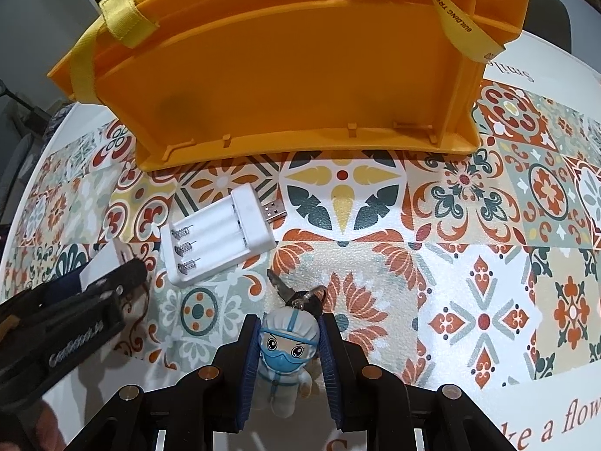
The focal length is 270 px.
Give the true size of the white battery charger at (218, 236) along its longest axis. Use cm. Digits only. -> 9.0
